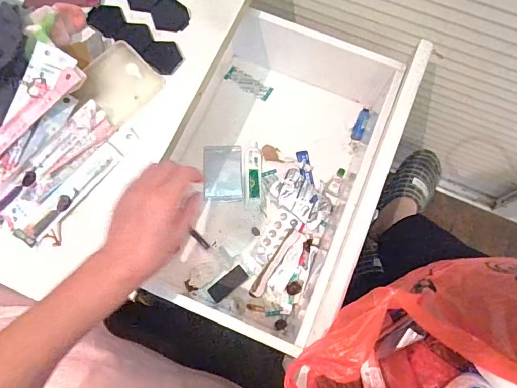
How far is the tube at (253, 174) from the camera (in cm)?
64.9
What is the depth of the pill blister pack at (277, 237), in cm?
62.4
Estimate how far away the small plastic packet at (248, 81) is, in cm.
70.4
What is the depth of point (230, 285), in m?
0.59
